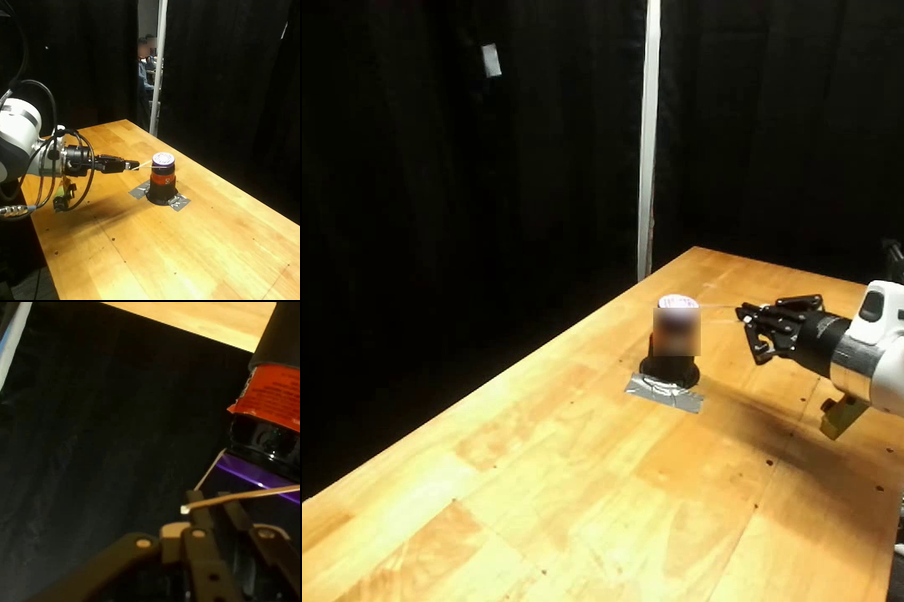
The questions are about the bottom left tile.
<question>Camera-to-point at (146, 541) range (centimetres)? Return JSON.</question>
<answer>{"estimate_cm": 12}</answer>
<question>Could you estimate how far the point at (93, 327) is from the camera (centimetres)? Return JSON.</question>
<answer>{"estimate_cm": 82}</answer>
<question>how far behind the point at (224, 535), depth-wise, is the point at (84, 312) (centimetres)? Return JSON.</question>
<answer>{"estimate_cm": 67}</answer>
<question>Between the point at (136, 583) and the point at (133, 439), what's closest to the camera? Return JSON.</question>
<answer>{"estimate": "point at (136, 583)"}</answer>
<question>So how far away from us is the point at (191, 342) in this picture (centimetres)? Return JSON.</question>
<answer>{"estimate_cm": 75}</answer>
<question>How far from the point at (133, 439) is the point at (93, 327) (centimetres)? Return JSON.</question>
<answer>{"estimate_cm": 25}</answer>
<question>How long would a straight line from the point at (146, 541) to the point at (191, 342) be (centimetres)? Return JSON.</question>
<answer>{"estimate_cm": 68}</answer>
